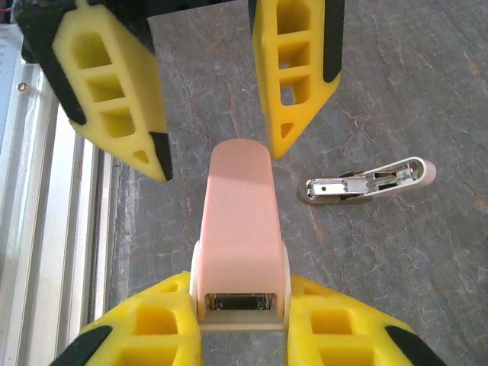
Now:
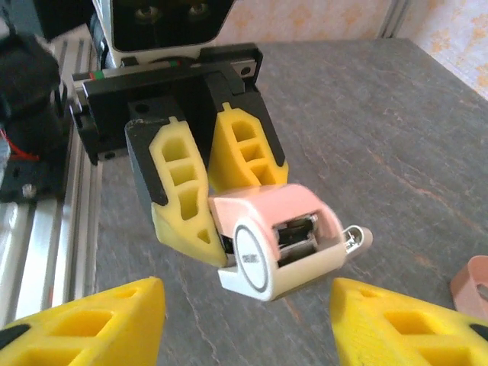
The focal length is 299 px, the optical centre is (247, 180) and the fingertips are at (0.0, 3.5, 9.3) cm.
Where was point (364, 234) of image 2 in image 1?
[427, 170]
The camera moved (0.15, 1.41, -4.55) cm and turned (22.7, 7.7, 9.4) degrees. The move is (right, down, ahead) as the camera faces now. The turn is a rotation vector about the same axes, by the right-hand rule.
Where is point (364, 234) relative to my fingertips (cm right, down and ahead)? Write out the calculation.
Same point in image 1: (427, 170)
Lens distortion: small
With the camera's turn undone = (427, 170) rotated by (-22.7, -7.7, -9.4) degrees = (389, 263)
Disparity in y = 263 − 234 = 29 px
Pixels from centre = 263 − 180 = 83 px
Depth = (focal length × move down − pixels from centre × move ahead) ÷ disparity = (299 × 1.41 − 83 × (-4.55)) ÷ 29 = (421.59 − (-377.65)) ÷ 29 = 799.24 ÷ 29 = 27.6 cm
Right of the camera = (x − centre x) × depth ÷ focal length = (364 − 247) × 27.6 ÷ 299 = 10.8 cm
Down from the camera = (y − centre y) × depth ÷ focal length = (234 − 180) × 27.6 ÷ 299 = 5.0 cm
Offset = (right, down, depth) − fingertips = (10.8, 5.0, 27.6) − (0.0, 3.5, 9.3) = (10.8, 1.5, 18.3) cm
Would the fingertips close on that exact spot? no
